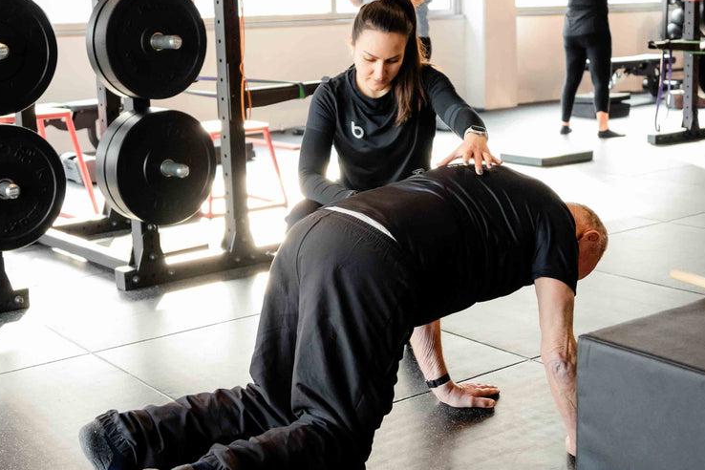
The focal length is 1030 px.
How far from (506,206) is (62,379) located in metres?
1.62

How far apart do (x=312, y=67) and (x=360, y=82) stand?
6.42m

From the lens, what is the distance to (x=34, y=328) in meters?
3.71

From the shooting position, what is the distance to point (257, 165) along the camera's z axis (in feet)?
23.9

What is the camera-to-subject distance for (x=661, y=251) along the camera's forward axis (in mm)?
4498

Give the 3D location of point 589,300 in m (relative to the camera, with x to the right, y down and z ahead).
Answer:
(0.86, 0.24, 3.77)

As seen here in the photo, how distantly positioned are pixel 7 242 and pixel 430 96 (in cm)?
170

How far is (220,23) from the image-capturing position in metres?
4.26

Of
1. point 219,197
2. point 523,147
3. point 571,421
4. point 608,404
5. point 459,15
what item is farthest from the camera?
point 459,15

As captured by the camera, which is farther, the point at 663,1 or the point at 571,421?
the point at 663,1

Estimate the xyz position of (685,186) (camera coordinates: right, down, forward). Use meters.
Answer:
(1.94, -0.28, 6.05)

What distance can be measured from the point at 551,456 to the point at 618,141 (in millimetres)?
5859

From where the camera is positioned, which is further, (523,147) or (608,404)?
(523,147)

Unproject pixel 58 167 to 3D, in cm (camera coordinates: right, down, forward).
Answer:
(-105, -24, 368)

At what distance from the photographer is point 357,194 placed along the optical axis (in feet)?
7.01

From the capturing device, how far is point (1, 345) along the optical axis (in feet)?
11.5

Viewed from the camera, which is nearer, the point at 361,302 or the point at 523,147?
the point at 361,302

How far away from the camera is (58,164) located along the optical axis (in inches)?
144

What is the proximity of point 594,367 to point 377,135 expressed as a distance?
1.17 meters

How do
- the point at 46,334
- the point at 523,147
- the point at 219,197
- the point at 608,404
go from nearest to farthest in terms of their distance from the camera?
the point at 608,404 → the point at 46,334 → the point at 219,197 → the point at 523,147

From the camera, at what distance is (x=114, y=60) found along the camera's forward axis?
384cm

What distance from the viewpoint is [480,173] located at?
221 cm

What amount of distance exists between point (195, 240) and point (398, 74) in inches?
99.0
